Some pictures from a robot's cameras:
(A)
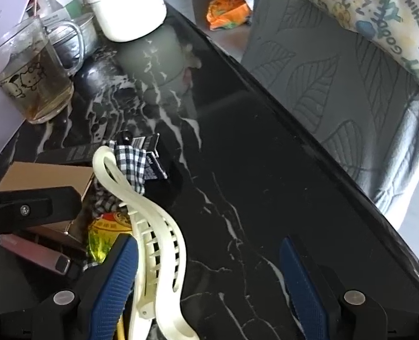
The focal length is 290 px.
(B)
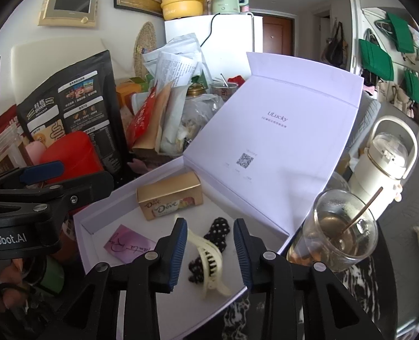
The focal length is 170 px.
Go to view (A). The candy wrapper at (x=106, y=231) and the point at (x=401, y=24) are 24.6cm apart.
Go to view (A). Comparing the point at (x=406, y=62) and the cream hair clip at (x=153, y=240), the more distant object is the point at (x=406, y=62).
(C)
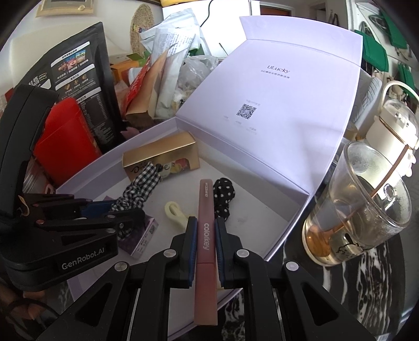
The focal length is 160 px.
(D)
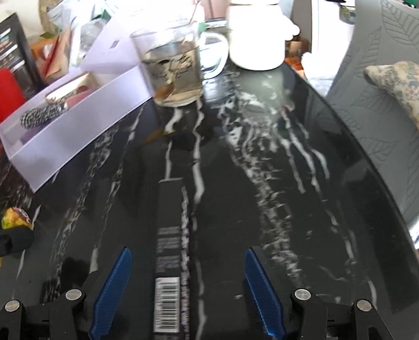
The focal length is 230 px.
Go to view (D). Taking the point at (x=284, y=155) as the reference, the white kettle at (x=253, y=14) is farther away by 7.2cm.
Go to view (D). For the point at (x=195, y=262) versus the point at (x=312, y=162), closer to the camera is the point at (x=195, y=262).
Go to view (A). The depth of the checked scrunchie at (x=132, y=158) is 17.3cm.
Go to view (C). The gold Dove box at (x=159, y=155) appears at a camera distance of 19.3cm.
